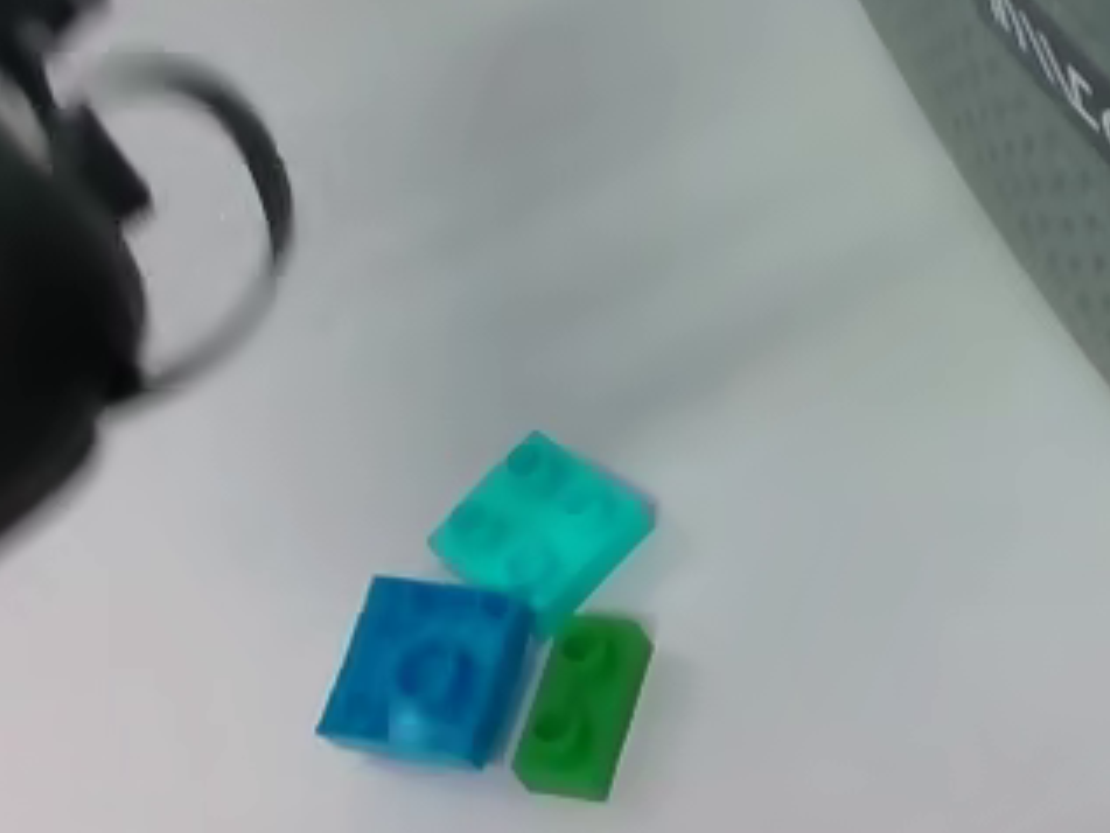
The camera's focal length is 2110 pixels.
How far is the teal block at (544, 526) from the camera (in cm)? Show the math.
True size ~ 3.0 cm
Endpoints: (488, 587), (598, 470)
Apparent size = sqrt((598 - 488)**2 + (587 - 470)**2) = 161 px
Distance from the camera = focal length * true size / apparent size = 2110 * 3.0 / 161 = 39.3 cm
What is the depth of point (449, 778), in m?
0.384
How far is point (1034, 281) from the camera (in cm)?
41.0
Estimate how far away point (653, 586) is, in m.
0.398
